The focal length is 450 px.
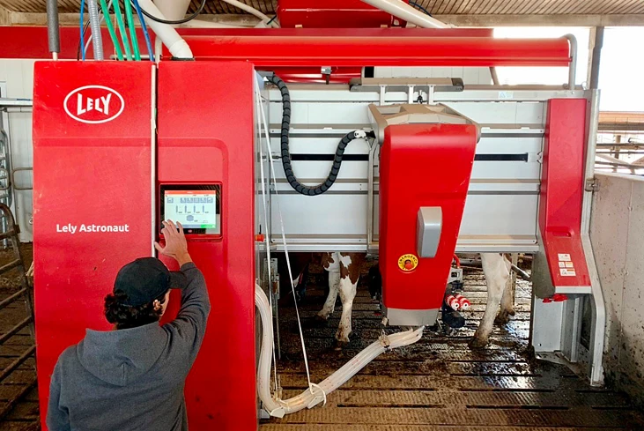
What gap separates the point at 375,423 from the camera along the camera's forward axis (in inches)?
89.8

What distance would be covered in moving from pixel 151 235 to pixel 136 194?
0.54 ft

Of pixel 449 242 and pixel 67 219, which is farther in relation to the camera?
pixel 449 242

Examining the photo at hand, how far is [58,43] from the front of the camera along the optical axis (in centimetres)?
184

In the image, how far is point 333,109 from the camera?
2541 mm

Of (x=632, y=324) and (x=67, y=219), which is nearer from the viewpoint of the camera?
(x=67, y=219)

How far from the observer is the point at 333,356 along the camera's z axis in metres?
2.99

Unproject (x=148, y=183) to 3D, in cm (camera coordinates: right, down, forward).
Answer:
(-65, -12, 170)

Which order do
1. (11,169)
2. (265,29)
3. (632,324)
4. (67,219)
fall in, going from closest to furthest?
(67,219), (632,324), (265,29), (11,169)

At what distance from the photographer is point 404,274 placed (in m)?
2.13

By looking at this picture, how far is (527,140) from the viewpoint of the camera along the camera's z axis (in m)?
2.59

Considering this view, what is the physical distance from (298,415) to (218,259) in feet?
3.56

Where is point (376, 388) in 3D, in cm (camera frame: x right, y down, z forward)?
(32, 100, 262)

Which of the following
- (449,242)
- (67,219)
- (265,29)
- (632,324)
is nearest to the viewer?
(67,219)

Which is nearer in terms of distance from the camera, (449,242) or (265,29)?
(449,242)

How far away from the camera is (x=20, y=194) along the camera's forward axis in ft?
14.9

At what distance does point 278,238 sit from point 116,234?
3.52ft

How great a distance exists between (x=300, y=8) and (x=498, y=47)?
139 cm

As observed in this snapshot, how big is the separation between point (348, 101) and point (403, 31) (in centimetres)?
81

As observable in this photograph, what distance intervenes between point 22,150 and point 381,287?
155 inches

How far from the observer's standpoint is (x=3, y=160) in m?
4.44

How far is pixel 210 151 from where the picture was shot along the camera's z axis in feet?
5.65

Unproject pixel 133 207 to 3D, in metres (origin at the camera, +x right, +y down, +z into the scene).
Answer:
(-0.71, -0.03, 1.70)
